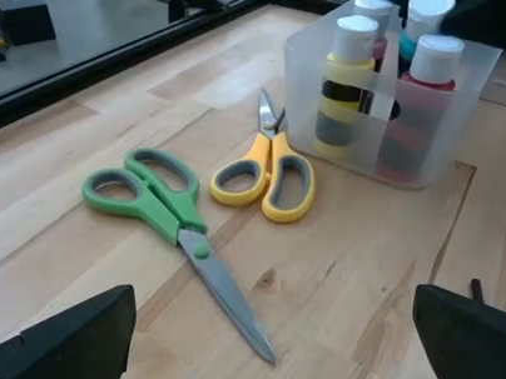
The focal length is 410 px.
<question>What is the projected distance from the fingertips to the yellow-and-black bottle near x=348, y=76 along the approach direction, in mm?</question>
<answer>202 mm</answer>
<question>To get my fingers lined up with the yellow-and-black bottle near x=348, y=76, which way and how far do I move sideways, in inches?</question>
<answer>Right: 2.5 in</answer>
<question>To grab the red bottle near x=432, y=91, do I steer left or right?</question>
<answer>Right</answer>
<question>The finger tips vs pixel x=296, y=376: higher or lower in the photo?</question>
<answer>Higher</answer>
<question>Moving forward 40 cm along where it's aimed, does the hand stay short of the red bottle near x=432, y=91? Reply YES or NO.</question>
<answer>NO</answer>
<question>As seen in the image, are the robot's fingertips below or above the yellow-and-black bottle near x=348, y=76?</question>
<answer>Below</answer>
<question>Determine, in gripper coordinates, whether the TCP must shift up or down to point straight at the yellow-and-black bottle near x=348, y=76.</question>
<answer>Up</answer>
